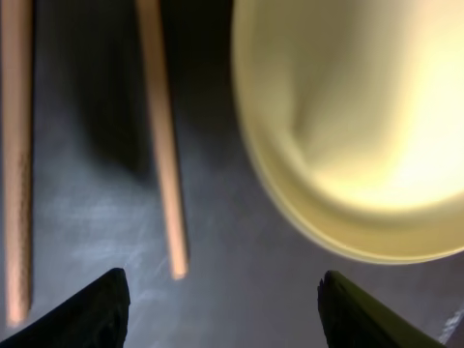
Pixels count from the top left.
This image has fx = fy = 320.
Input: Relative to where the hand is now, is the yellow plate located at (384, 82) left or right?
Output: Looks like right.
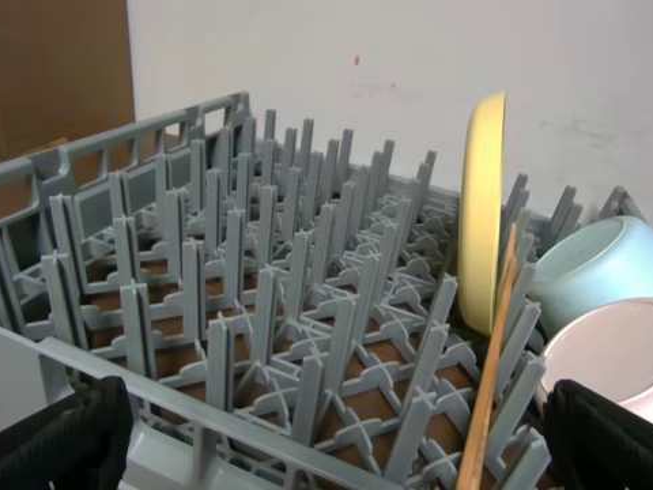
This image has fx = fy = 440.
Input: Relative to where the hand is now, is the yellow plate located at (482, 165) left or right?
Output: Looks like right.
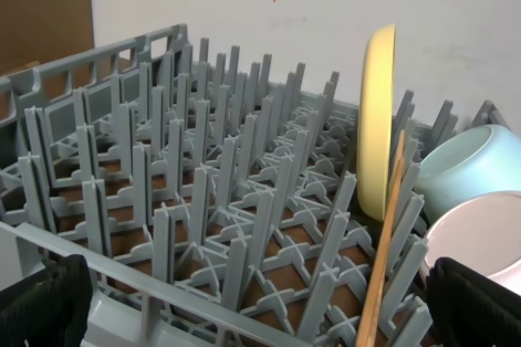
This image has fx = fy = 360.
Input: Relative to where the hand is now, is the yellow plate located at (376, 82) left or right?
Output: Looks like right.
